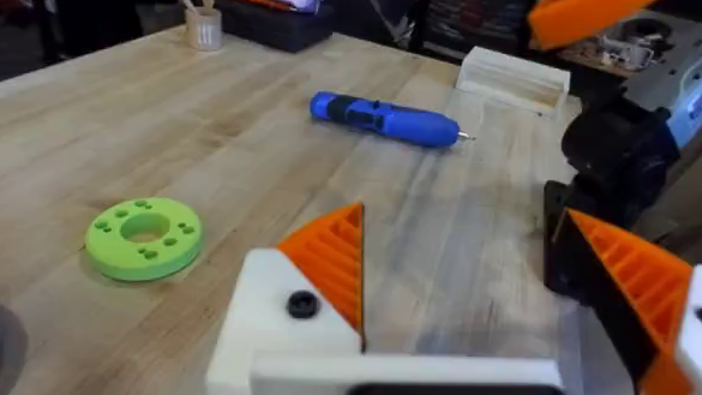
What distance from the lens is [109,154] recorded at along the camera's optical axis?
496 mm

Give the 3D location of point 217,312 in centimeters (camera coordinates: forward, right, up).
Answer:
(34.6, -10.5, -9.1)

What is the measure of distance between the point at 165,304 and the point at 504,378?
31.3 centimetres

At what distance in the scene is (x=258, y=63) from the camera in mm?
780

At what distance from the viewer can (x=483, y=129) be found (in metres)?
0.695

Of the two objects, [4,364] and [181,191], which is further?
[181,191]

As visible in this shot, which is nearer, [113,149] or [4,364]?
[4,364]

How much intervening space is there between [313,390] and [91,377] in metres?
0.267

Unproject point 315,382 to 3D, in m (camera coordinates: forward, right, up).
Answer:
(0.096, -0.008, -0.041)

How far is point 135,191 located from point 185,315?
17.5 centimetres

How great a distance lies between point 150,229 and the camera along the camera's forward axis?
39.4 centimetres

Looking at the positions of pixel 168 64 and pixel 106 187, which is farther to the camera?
pixel 168 64

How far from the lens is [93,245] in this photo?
0.356 m

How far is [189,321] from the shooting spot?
33.7 centimetres

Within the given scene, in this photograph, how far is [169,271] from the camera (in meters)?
0.363

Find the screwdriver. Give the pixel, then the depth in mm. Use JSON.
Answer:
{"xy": [385, 118], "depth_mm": 593}

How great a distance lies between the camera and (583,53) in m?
1.796
